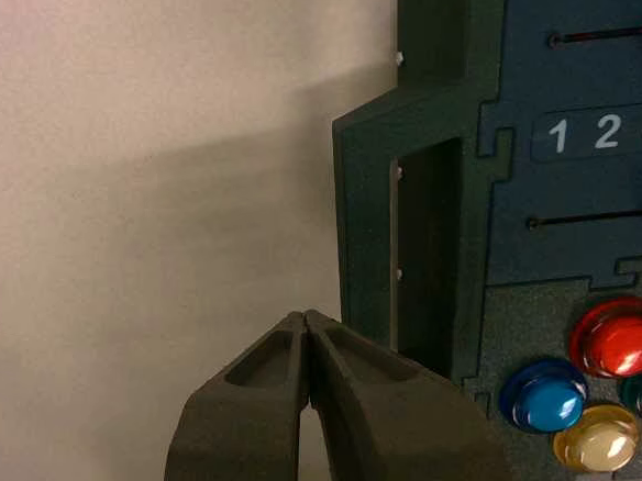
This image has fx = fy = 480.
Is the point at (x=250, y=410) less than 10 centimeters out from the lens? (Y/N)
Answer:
Y
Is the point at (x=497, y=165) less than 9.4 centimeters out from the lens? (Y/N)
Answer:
N
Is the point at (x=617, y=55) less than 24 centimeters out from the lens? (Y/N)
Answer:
Y
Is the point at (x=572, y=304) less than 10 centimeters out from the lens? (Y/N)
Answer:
N
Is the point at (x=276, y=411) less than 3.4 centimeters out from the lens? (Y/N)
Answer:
N
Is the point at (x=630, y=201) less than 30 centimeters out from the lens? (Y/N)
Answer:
Y
